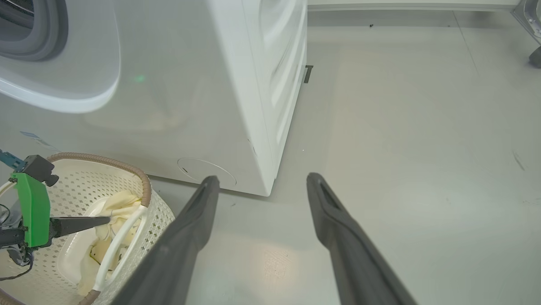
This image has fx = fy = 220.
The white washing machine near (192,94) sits 22.2 centimeters from the camera.
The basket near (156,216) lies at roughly 33.6 centimeters from the camera.
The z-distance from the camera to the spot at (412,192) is 41.2 centimeters.
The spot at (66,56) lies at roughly 24.8 centimeters from the camera.
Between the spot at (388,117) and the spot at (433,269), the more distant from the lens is the spot at (388,117).
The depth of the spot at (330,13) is 74.8 centimeters.
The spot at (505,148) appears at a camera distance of 43.8 centimeters.
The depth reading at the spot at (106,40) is 21.0 centimeters.
